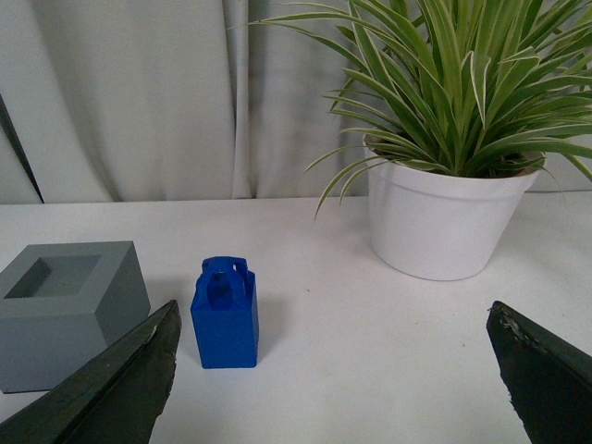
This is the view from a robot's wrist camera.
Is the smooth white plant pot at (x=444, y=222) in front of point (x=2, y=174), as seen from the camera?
Yes
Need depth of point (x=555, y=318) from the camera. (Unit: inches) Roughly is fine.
14in
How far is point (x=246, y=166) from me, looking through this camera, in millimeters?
550mm
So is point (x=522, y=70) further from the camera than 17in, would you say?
No
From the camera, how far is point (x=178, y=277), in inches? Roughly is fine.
17in
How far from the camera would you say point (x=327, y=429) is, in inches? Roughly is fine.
10in
